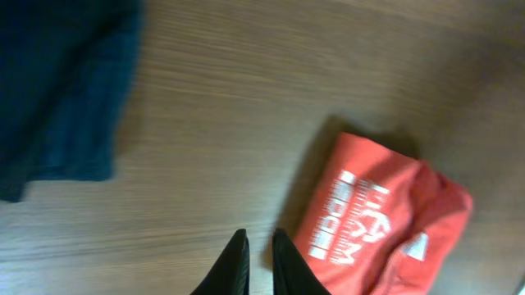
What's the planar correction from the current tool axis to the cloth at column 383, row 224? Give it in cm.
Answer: right: 14.7 / down: 15.6
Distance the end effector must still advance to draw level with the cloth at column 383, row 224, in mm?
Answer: 180
